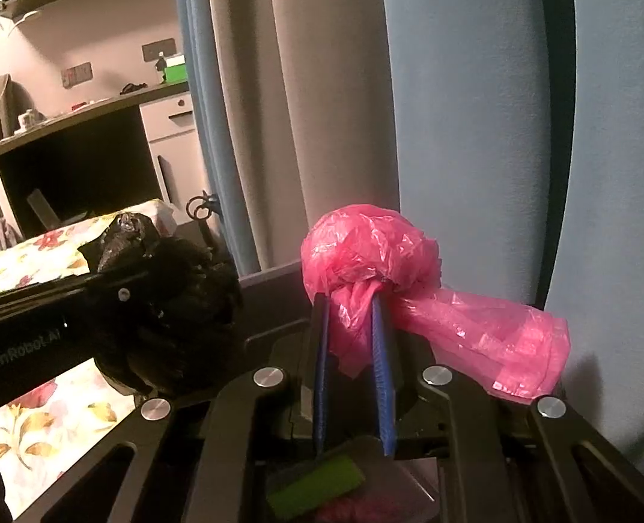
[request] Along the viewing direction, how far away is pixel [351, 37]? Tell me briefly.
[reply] Maybe 10.1 inches.
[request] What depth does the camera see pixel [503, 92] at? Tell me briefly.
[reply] The camera is 6.3 inches from pixel [503, 92].
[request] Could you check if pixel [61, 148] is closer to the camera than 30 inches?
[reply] No
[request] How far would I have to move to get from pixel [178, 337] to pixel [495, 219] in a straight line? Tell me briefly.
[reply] Just about 7.3 inches.
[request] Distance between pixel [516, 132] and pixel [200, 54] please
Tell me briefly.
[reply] They're about 18.0 inches apart.
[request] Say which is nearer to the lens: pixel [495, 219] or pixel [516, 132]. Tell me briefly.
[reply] Pixel [516, 132] is nearer the lens.
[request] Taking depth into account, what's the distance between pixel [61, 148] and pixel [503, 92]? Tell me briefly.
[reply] I get 68.5 inches.
